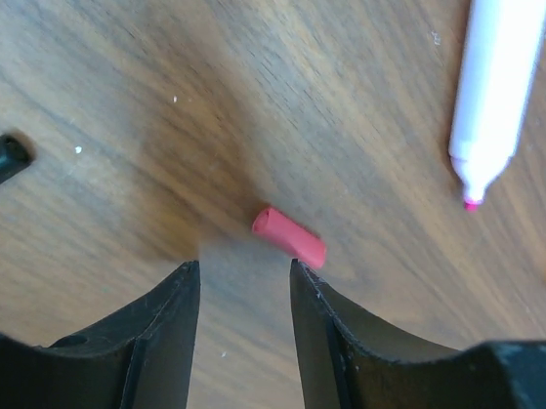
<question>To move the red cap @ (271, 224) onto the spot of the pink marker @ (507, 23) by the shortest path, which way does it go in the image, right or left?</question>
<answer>right</answer>
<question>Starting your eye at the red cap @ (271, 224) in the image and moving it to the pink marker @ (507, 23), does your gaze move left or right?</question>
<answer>right</answer>
